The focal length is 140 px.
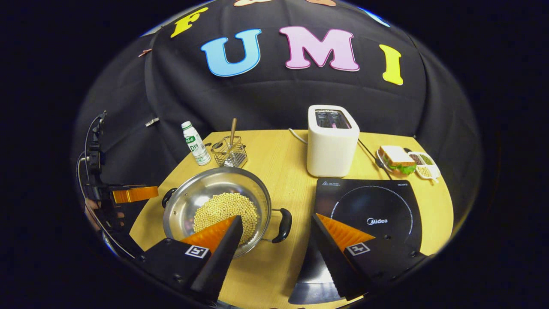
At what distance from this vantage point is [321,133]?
0.987ft

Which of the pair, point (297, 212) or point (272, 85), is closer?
point (297, 212)

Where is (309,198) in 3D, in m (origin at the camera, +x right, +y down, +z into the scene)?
(0.090, 0.122, 0.341)

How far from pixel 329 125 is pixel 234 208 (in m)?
0.36

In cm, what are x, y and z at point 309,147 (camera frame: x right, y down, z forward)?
(9.1, -3.2, 36.0)

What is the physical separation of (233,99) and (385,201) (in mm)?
796

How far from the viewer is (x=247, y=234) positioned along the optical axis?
0.27 metres

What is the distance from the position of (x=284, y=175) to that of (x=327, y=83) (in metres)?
0.52

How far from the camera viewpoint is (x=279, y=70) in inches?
20.64

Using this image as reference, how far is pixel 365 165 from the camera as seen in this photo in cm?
39.9

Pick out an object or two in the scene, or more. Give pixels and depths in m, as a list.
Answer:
- handle [283, 225]: 0.209 m
- induction cooktop [368, 210]: 0.222 m
- tabletop [283, 159]: 0.496 m
- pot [216, 201]: 0.354 m

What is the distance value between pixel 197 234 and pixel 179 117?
980 mm

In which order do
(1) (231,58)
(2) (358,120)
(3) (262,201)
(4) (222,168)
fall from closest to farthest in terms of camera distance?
(3) (262,201) → (4) (222,168) → (1) (231,58) → (2) (358,120)

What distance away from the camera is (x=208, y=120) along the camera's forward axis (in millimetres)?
754

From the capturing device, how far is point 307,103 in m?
0.63

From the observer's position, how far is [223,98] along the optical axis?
65.6 centimetres

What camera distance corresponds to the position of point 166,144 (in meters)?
0.88

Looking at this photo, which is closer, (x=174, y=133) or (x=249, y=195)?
(x=249, y=195)
